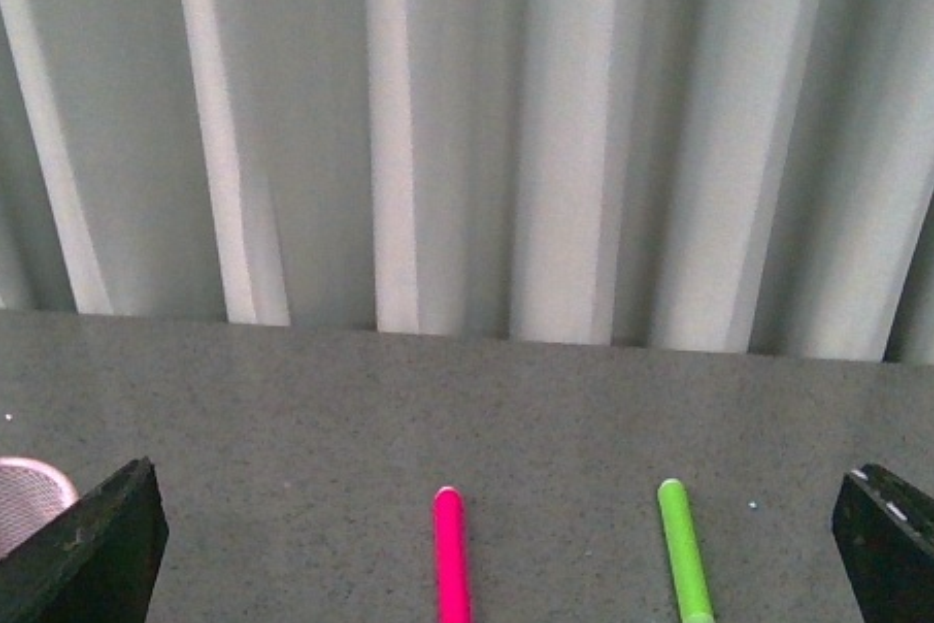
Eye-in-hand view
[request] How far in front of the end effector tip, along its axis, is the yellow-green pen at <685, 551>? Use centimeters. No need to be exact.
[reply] I'd say 23 cm.
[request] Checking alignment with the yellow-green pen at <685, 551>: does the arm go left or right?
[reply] I'm going with right.
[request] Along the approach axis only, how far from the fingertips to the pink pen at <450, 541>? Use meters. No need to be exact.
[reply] Approximately 0.24 m.
